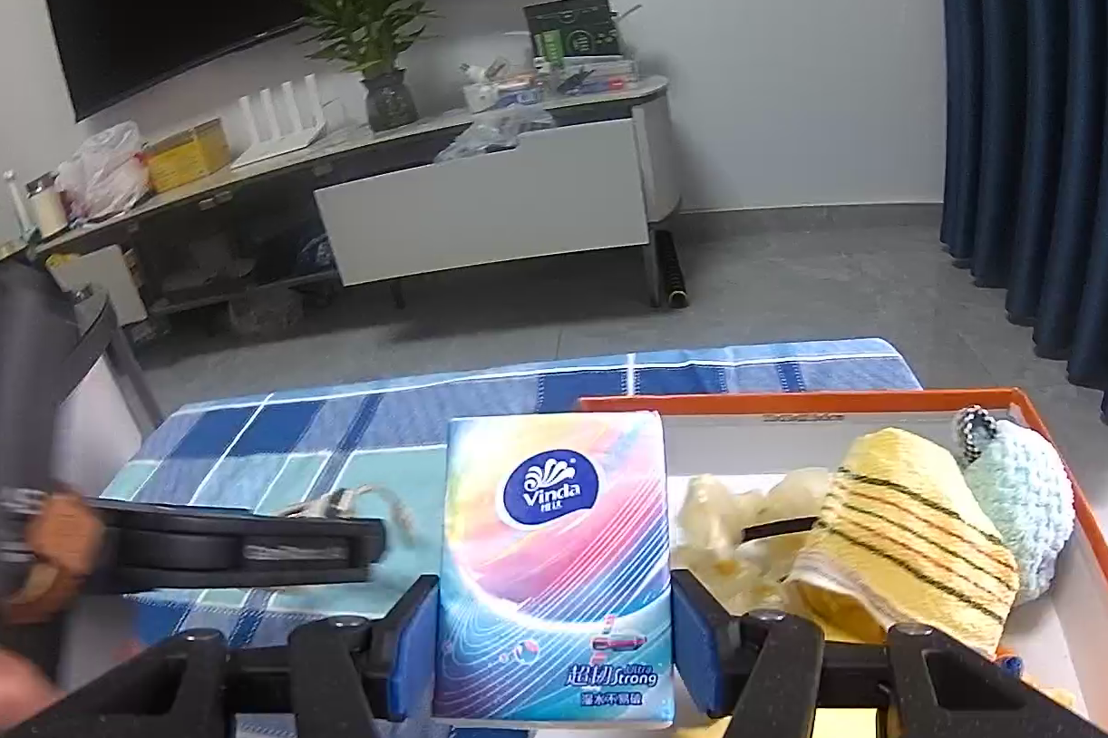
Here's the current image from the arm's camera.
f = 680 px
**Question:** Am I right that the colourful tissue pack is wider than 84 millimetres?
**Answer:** No

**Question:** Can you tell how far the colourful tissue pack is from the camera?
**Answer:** 130 millimetres

